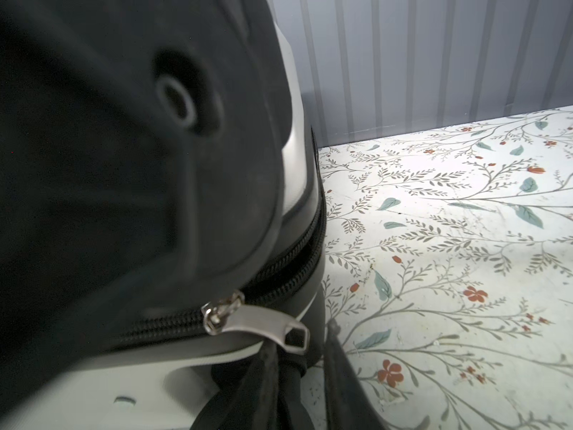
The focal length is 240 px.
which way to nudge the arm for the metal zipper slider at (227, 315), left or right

From what I can see, left.

